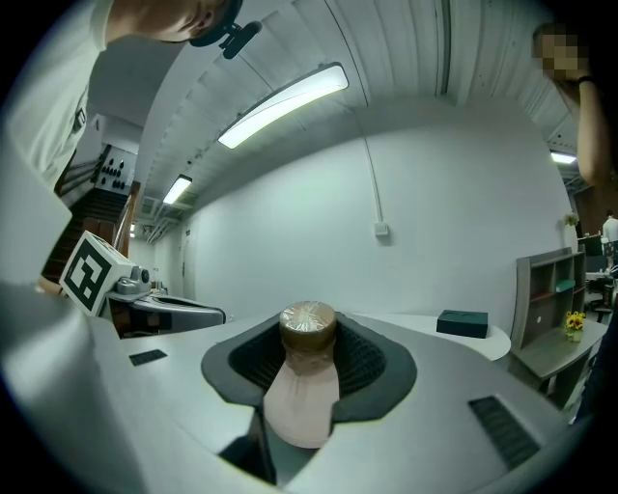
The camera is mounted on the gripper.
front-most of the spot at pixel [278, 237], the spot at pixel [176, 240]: The spot at pixel [278, 237].
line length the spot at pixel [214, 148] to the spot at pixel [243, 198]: 85 centimeters.
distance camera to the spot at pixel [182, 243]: 308 centimeters.
